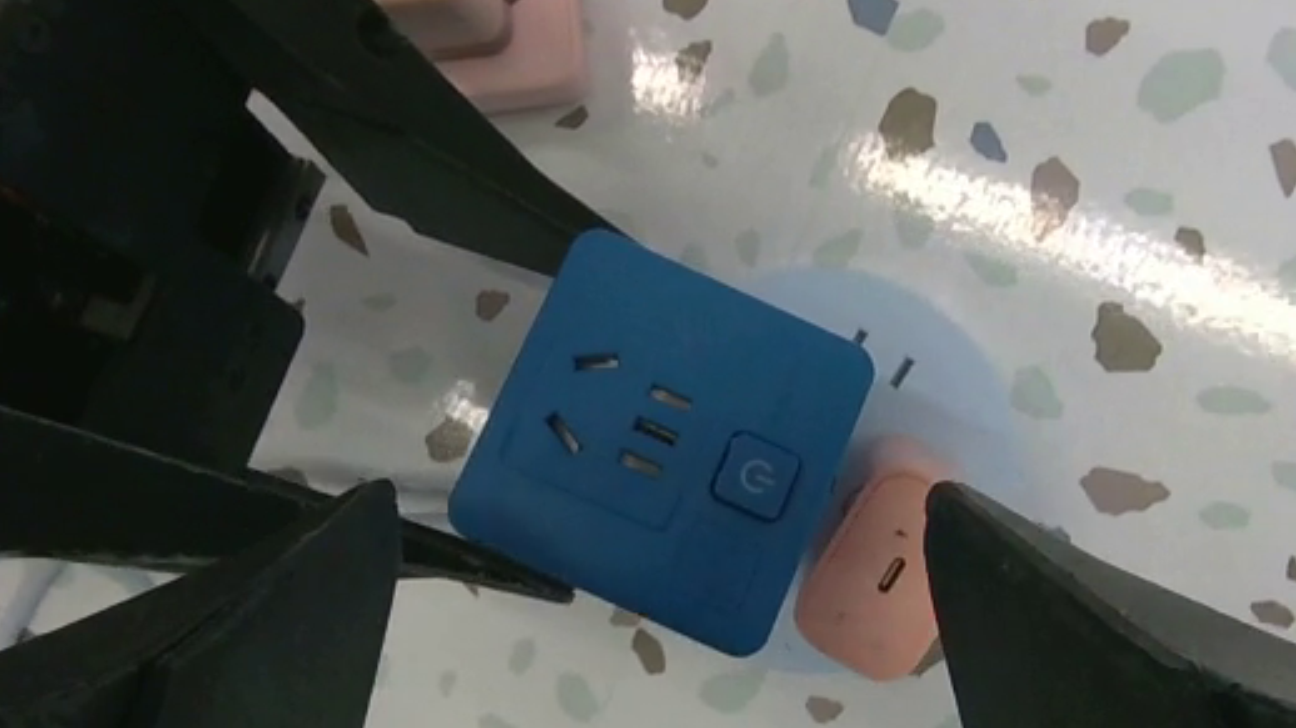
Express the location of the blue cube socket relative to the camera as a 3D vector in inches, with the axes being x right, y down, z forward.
(0.0, 0.2, 6.7)
